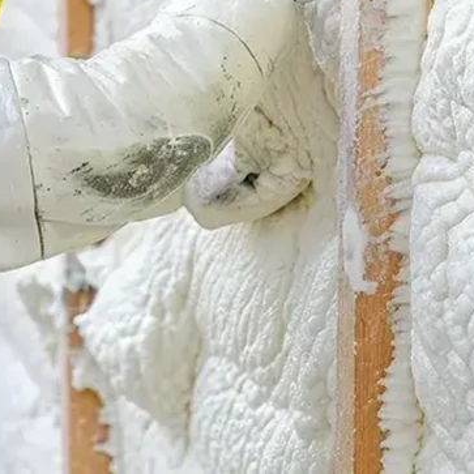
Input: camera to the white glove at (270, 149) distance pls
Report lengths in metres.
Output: Roughly 2.216 m.
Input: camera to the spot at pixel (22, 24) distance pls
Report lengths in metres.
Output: Roughly 3.066 m.
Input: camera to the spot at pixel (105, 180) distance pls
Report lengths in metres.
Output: Roughly 1.999 m.
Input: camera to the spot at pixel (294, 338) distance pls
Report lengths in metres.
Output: Roughly 2.177 m.
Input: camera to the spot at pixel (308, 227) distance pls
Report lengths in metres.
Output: Roughly 2.191 m.
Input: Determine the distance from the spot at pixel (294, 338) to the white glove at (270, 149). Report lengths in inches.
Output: Roughly 6.9 in in a straight line.
